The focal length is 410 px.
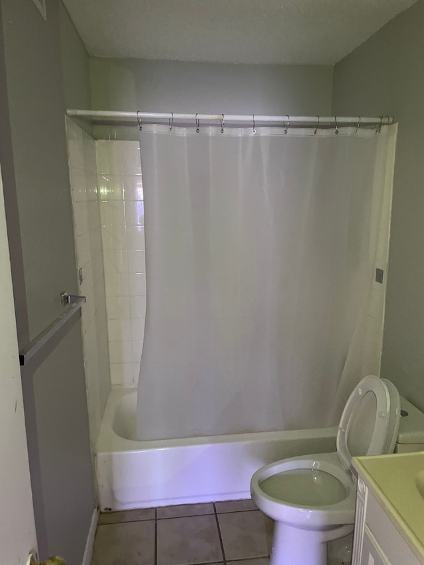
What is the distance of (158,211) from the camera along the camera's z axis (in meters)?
1.84

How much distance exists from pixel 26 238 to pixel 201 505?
1.67 metres

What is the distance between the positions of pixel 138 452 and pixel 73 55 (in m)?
1.92

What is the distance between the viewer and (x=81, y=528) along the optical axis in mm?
1720

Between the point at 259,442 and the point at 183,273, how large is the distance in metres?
0.96

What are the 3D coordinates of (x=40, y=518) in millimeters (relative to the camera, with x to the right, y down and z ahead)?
(-515, 709, 1225)

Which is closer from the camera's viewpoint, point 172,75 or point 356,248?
point 356,248

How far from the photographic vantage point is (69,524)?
1.54 metres

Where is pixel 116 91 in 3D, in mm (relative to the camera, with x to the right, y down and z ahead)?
(-565, -1127, 2406)

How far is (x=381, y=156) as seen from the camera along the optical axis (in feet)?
6.34

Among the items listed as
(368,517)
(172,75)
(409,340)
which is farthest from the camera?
(172,75)

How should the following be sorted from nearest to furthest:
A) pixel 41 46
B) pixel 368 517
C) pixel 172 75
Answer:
pixel 368 517, pixel 41 46, pixel 172 75

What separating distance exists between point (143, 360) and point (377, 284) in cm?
124

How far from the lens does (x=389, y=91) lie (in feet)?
6.25

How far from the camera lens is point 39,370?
49.2 inches

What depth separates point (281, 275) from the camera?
6.55 ft

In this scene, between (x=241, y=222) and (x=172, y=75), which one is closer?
(x=241, y=222)

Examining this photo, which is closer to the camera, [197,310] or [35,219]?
[35,219]

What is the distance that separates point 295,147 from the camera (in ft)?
6.18

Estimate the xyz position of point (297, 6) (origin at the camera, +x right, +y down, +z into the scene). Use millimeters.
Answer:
(365, -1182, 1747)

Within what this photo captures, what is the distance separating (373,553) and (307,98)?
7.77 ft

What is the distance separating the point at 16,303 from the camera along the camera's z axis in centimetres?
110

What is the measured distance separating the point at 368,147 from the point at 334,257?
1.77ft
